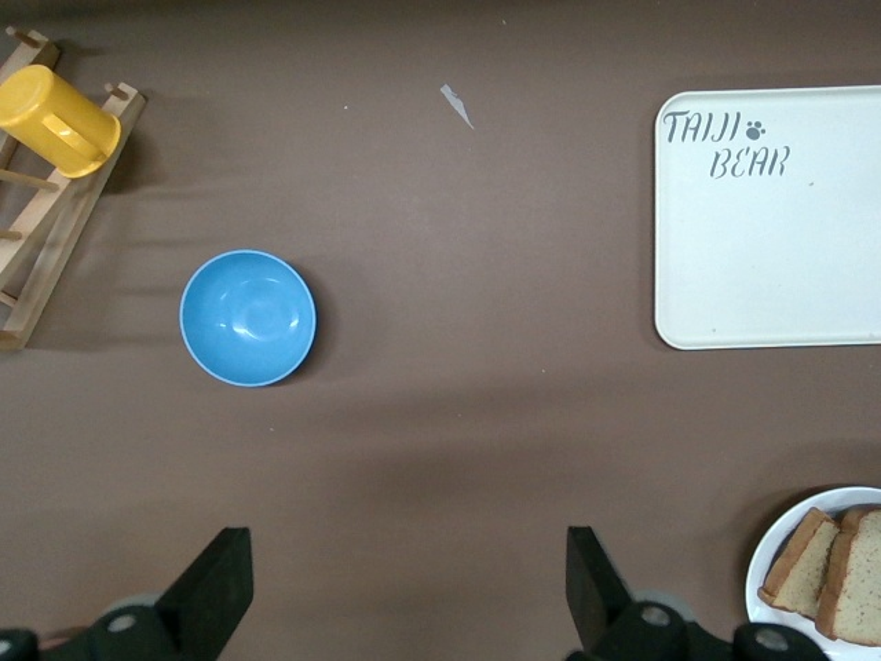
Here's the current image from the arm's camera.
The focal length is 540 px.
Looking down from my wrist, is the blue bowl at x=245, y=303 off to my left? yep
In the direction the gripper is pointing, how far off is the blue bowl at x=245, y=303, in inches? Along where the gripper points, the separation between its tips and the blue bowl at x=245, y=303 is 15.7 inches.
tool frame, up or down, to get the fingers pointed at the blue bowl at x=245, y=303 To aim directly at the blue bowl at x=245, y=303, the end effector must shift, in its own frame, up.
